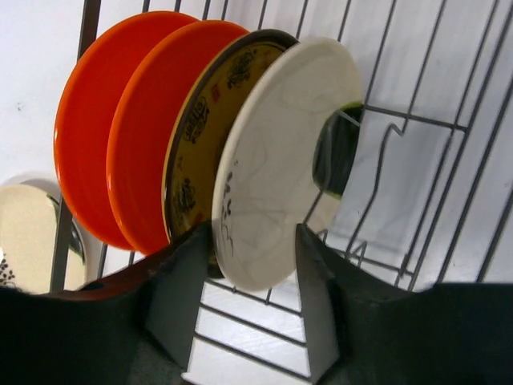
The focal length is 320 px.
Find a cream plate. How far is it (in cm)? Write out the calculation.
Pixel: (266, 190)
Edges: (231, 279), (326, 38)
Size in pixels = √((326 − 231)² + (279 − 38)²) = 259 px
Actual size ≈ 12.7 cm
Distance from the camera = focal length × actual size / size in pixels = 320 × 12.7 / 259 = 15.7 cm
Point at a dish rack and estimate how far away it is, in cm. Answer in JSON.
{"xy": [460, 188], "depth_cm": 23.0}
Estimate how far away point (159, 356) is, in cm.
8.0
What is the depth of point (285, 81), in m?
0.146
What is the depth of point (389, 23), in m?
0.229
